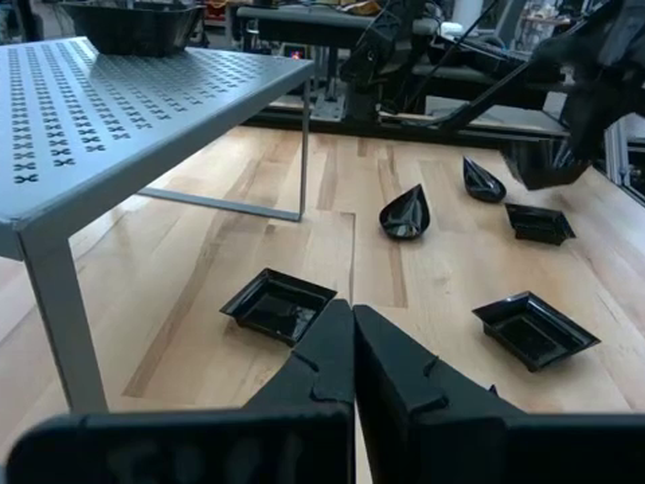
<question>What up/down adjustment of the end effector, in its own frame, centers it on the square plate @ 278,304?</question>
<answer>down by 3.8 inches</answer>
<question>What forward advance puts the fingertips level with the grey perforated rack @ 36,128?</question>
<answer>3.6 inches</answer>
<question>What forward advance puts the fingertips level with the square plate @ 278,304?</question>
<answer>7.7 inches</answer>
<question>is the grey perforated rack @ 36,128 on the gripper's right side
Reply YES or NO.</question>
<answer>NO</answer>
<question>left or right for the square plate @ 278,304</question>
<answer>left</answer>
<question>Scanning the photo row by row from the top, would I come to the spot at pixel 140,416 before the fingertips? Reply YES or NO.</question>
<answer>NO</answer>
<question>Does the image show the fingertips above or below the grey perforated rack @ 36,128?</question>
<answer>below</answer>
